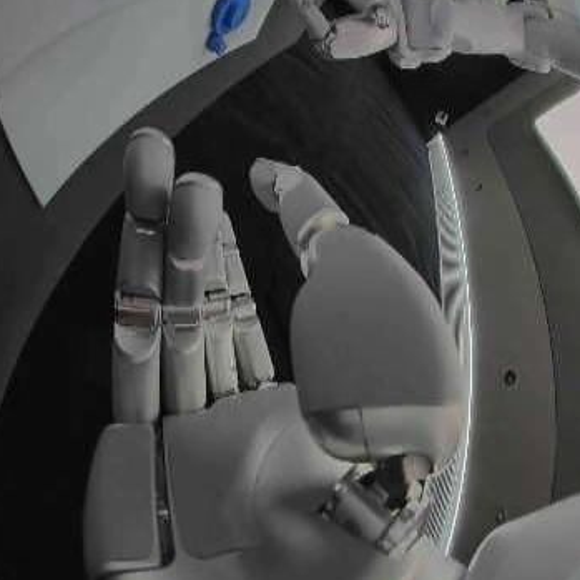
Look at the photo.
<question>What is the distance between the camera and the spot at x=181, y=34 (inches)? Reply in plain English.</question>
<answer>Relative to the camera, the spot at x=181, y=34 sits at a depth of 5.5 inches.</answer>
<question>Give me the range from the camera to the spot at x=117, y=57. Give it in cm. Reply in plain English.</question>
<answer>The camera sees the spot at x=117, y=57 at a depth of 9.6 centimeters.</answer>
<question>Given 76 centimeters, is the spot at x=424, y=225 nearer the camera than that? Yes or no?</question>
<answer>No</answer>
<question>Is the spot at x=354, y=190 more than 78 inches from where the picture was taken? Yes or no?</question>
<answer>No</answer>
